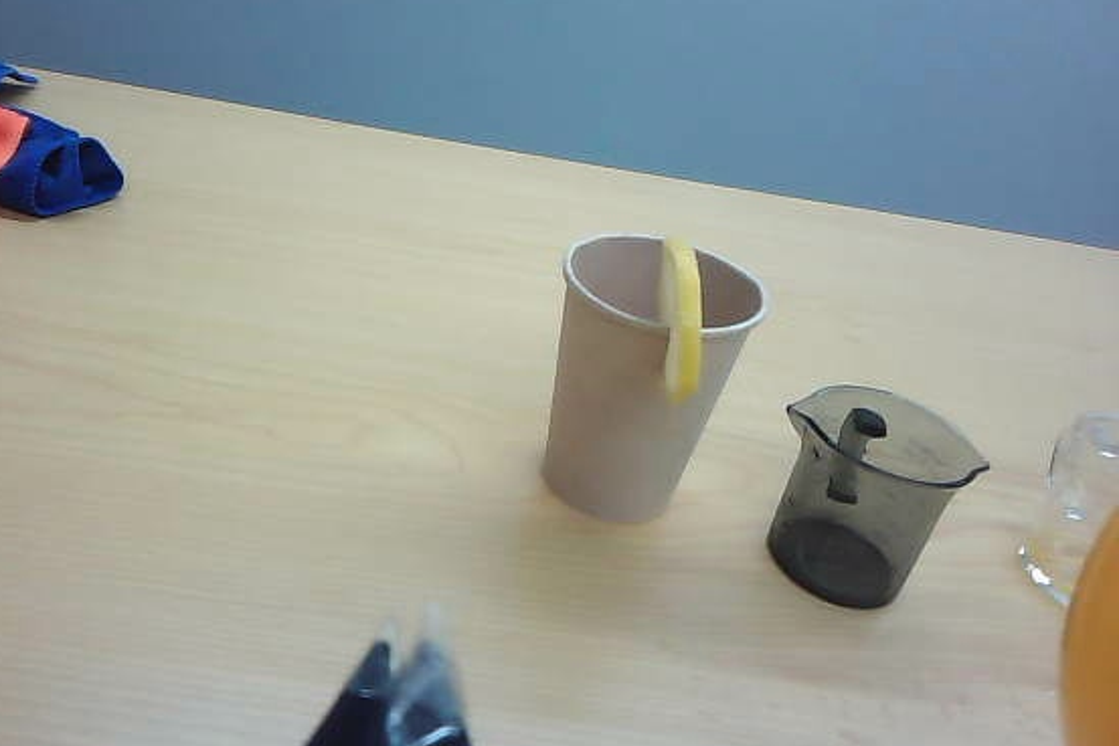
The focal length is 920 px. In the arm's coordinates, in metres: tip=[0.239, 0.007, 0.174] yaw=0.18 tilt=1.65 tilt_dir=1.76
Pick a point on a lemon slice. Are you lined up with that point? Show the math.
Lemon slice: pixel (684, 318)
Where the gripper would land if it went straight down: below the picture
Error right in the picture ~ 0.070 m
Error up in the picture ~ 0.175 m
Picture right, in the arm's axes = (cos(yaw), sin(yaw)) = (cos(0.18), sin(0.18)) = (0.984, 0.179)
Picture up, in the arm's axes = (-sin(yaw), cos(yaw)) = (-0.179, 0.984)
Move = error right * picture right + error up * picture up = 0.070 * (0.984, 0.179) + 0.175 * (-0.179, 0.984) = (0.038, 0.185) m
Target = tip + move = (0.239, 0.007) + (0.038, 0.185) = (0.277, 0.192) m
Length of the move = sqrt(0.038**2 + 0.185**2) = 0.189 m
Lined up (within 0.02 m)? 0.189 >= 0.02, so no
